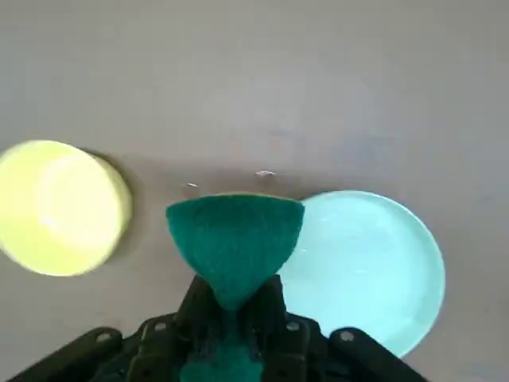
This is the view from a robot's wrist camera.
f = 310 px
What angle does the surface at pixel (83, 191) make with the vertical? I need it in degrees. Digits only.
89
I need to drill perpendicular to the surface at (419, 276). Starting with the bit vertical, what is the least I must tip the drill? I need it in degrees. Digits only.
23
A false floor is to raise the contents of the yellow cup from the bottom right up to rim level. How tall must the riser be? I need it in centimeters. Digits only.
3.8
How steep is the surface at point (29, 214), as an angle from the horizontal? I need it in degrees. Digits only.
61
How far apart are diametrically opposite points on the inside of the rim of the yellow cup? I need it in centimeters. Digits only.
11.3
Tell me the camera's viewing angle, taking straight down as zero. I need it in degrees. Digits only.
8
